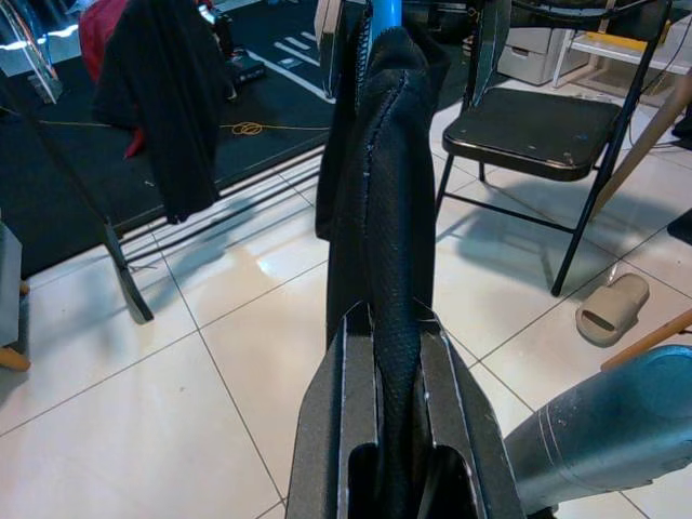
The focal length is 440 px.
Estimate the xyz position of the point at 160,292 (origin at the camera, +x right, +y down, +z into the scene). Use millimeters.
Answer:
(-592, 108, 1357)

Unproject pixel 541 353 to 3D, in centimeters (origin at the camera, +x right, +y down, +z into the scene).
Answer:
(45.6, 22.9, 105.0)

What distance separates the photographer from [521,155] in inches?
40.37

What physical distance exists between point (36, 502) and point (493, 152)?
1286 millimetres

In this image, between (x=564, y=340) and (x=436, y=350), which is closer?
(x=436, y=350)

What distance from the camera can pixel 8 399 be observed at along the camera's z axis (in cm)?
111.6

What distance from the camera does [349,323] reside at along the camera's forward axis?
0.086 metres

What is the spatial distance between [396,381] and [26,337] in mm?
1528

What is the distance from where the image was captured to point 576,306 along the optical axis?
1.133m

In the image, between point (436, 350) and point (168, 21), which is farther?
point (168, 21)

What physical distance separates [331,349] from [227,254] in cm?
145.6

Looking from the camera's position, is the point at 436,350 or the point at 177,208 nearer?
the point at 436,350

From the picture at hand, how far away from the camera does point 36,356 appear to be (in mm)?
1210

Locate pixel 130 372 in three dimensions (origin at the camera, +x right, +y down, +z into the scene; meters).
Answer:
(-0.584, 0.304, 1.153)

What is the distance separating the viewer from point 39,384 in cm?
114.2

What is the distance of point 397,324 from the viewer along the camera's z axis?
8.2cm

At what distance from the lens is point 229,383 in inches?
43.97

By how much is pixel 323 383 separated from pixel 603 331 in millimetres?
1157

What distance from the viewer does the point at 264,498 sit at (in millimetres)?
907

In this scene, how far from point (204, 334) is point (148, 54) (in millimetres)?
726

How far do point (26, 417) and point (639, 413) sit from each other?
4.227 ft
